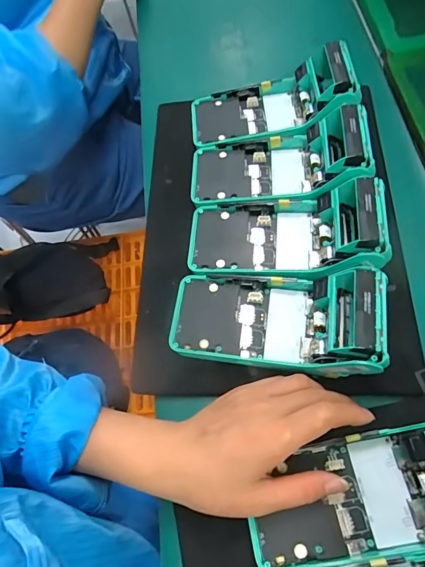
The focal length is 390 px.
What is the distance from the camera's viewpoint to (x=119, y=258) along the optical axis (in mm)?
780

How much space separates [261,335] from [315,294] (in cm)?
5.8

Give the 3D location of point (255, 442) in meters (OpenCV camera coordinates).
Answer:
(0.028, 0.105, 0.256)

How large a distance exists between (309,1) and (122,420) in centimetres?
133.6

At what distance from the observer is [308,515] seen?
0.28m

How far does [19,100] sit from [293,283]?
37.7cm

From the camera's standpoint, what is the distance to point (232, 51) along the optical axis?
1282 mm

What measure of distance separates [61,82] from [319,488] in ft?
1.59

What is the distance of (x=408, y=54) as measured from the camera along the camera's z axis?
0.47 m

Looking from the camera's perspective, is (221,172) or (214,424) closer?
(214,424)

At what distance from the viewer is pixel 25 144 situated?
496 mm

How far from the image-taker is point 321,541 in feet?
0.89

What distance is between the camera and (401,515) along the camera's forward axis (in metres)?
0.27

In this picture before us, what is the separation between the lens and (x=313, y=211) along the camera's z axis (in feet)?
1.23

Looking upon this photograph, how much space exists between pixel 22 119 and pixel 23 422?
355mm

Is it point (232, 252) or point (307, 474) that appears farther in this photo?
point (232, 252)

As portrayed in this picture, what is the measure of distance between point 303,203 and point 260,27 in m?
1.09

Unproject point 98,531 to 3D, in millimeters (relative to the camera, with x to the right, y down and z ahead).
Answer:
(-80, 175, 272)

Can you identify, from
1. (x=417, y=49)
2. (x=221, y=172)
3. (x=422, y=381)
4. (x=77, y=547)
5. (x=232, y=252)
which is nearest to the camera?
(x=77, y=547)

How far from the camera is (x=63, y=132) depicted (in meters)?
0.50

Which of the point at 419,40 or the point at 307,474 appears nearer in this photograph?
the point at 307,474

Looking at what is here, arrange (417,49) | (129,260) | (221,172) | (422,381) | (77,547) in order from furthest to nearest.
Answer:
(129,260) > (417,49) > (221,172) > (422,381) > (77,547)

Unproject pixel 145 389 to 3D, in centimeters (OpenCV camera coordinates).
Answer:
(-5.9, 9.3, 34.0)
